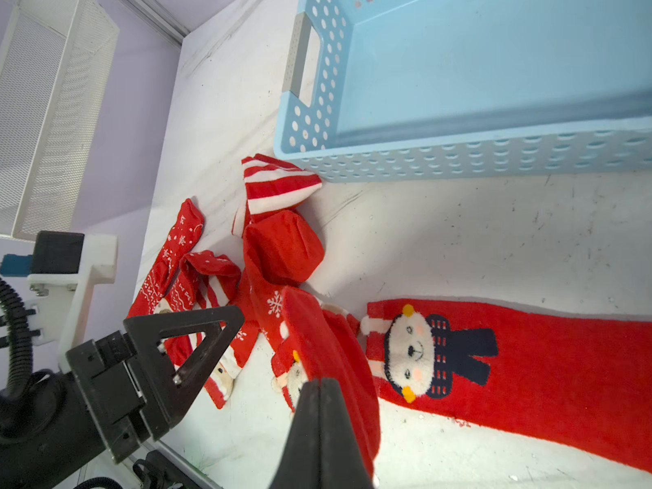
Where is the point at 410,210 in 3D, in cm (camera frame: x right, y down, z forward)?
(8.0, -3.0, 26.3)

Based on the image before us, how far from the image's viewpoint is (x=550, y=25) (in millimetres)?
224

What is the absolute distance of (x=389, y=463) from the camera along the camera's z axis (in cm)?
23.5

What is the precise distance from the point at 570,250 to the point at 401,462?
0.655 ft

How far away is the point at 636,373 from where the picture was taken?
0.169 meters

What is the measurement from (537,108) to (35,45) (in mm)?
675

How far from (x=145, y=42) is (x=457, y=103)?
25.28 inches

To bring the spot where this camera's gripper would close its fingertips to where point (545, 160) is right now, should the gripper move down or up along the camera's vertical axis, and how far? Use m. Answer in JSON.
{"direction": "up", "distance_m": 0.101}

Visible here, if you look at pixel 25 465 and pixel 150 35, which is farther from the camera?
pixel 150 35

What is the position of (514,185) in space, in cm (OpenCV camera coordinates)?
(15.0, -4.4, 22.3)

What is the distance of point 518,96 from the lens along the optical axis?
8.98 inches

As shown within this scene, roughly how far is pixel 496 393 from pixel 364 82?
0.302 m

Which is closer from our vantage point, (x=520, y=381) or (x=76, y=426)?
(x=76, y=426)

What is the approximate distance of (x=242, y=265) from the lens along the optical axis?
1.208ft

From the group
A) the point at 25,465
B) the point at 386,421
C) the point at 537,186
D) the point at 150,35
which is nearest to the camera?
the point at 25,465

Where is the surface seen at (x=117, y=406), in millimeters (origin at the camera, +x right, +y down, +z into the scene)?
(-122, 88, 157)

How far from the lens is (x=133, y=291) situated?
1.722 ft

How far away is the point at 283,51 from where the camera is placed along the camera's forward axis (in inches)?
15.96

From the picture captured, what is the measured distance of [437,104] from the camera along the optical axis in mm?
262

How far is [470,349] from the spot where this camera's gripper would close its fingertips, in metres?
0.162

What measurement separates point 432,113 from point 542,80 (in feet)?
0.269

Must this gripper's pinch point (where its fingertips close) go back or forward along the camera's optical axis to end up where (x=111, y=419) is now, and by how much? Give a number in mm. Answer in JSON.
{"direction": "forward", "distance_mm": 58}

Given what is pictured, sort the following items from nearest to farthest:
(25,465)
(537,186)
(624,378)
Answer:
(25,465) < (624,378) < (537,186)

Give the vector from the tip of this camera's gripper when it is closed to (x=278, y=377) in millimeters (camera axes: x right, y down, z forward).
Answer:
(-47, 81, 193)

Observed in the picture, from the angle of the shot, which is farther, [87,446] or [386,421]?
[386,421]

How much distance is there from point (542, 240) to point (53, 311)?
13.56 inches

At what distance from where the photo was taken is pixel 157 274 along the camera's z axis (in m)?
0.459
